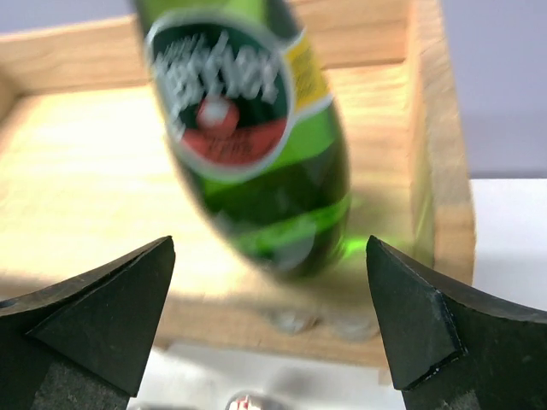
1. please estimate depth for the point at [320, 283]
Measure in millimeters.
179 millimeters
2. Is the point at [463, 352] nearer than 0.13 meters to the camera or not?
yes
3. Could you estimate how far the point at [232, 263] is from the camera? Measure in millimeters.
195 millimeters
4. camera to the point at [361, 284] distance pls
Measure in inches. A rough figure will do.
7 inches
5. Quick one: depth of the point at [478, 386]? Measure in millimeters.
66 millimeters
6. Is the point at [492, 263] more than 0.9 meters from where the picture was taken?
no
